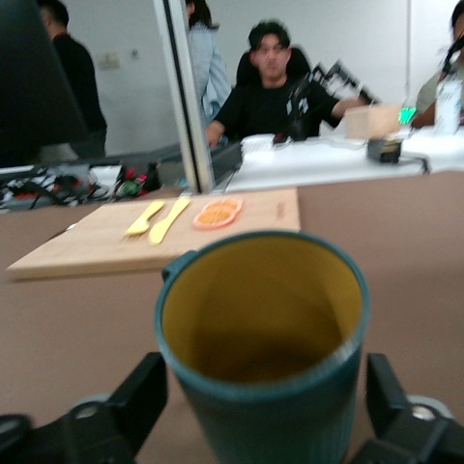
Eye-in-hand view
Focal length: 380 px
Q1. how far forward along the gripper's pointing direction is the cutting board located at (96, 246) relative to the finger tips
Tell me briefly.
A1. 28.9 centimeters forward.

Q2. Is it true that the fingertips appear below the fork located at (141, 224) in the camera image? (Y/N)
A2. Y.

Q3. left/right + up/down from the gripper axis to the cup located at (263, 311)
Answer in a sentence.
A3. The sideways and vertical offset from the gripper's axis to the cup located at (263, 311) is 0.3 centimeters to the left and 2.0 centimeters up.

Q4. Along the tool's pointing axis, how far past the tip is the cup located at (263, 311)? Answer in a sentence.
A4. I'd say 3.2 centimeters.

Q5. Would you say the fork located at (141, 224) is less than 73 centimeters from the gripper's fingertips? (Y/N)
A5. Y

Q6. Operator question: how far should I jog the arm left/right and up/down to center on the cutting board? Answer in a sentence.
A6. The move is 22.3 centimeters to the left and 2.4 centimeters up.

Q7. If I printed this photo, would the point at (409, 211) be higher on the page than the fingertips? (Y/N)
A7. Y.

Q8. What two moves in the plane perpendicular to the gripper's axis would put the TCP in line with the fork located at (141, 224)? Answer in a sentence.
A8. The in-plane displacement from the gripper axis to the fork located at (141, 224) amounts to 18.5 centimeters to the left and 4.8 centimeters up.

